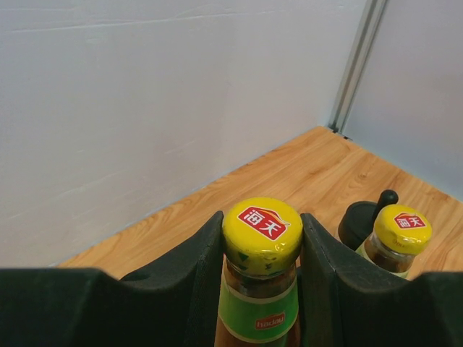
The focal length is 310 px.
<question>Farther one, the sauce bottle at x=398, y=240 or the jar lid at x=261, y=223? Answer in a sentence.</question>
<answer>Comparing the jar lid at x=261, y=223 and the sauce bottle at x=398, y=240, the more distant object is the sauce bottle.</answer>
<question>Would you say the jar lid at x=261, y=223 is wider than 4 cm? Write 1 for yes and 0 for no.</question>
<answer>0</answer>
